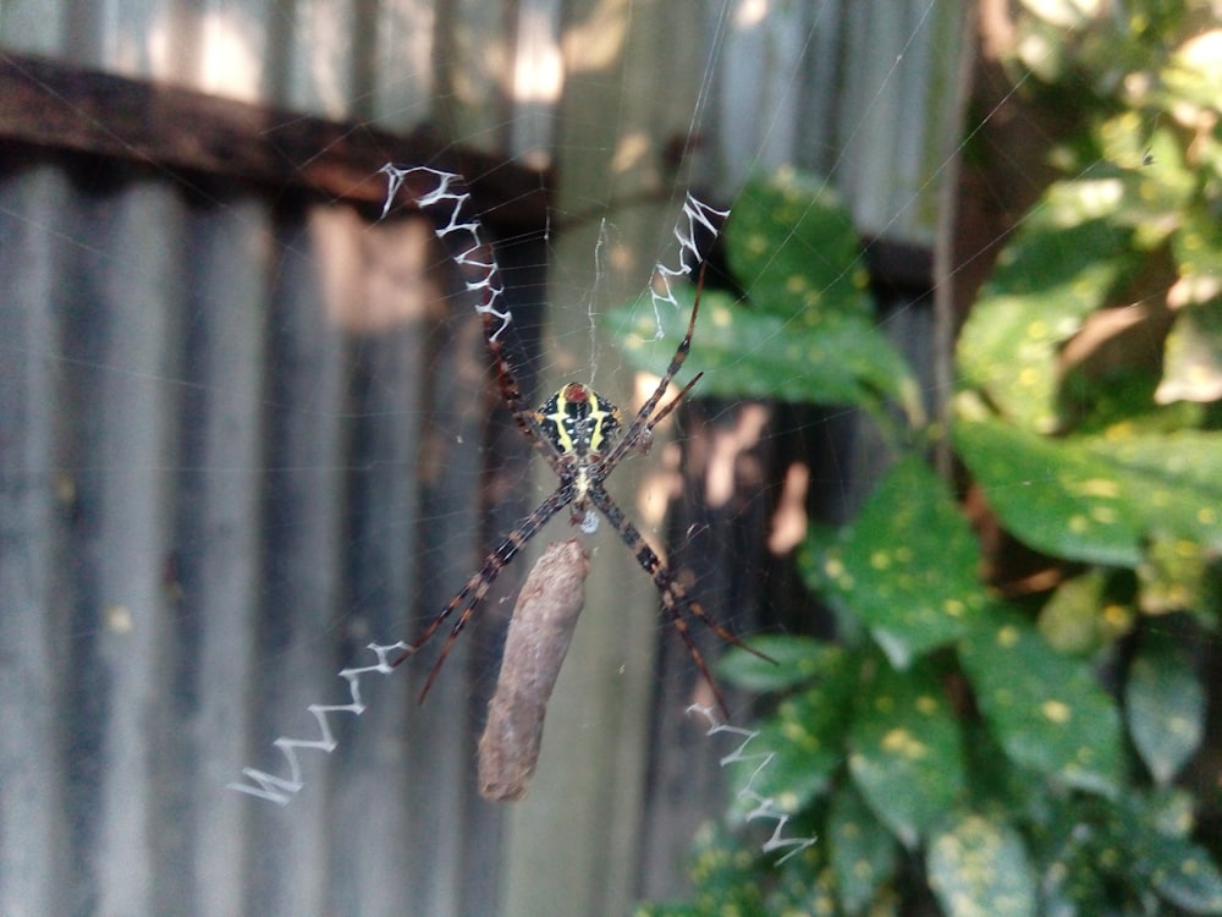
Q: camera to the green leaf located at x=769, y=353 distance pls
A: 340 millimeters.
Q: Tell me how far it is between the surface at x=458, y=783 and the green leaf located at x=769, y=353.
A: 237 millimeters.
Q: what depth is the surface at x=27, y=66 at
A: 304 millimeters.
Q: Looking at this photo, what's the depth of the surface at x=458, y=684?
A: 432 millimeters.
